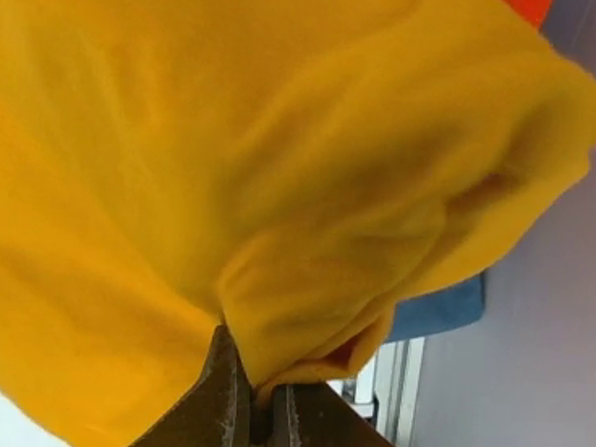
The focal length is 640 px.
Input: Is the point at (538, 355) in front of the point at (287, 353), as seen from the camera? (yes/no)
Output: No.
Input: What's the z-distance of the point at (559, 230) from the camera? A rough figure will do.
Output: 249 millimeters.
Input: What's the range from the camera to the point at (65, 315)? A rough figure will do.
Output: 173 millimeters.
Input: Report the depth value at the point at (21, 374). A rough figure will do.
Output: 179 millimeters.
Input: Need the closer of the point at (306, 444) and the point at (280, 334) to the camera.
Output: The point at (306, 444).
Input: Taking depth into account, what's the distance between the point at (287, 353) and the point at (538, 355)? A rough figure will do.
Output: 192 millimeters.
